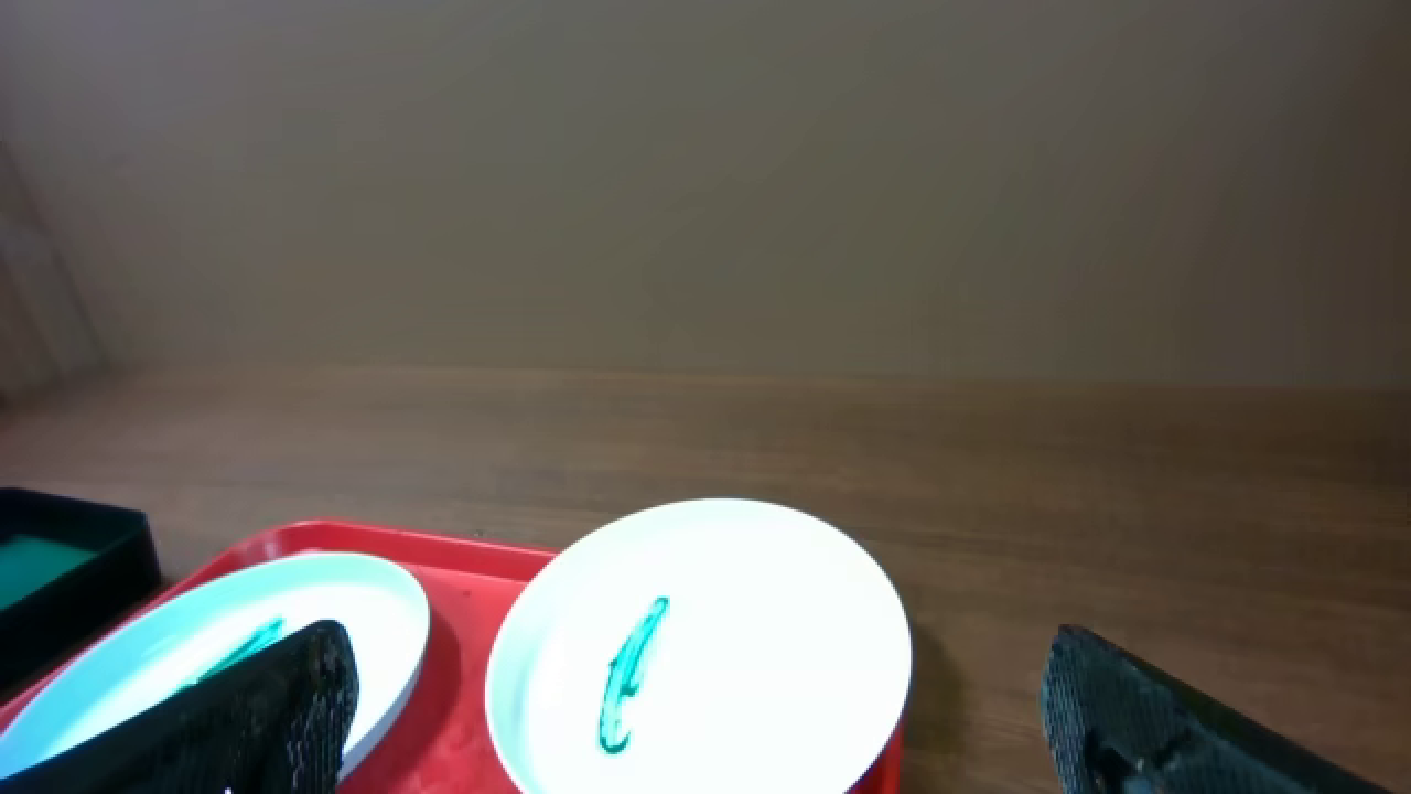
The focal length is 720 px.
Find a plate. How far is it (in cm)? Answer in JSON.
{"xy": [697, 671], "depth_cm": 32.3}
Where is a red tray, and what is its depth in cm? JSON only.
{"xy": [433, 757], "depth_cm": 30.5}
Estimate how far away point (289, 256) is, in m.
0.749
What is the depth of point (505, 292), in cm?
69.4
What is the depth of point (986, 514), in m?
0.427
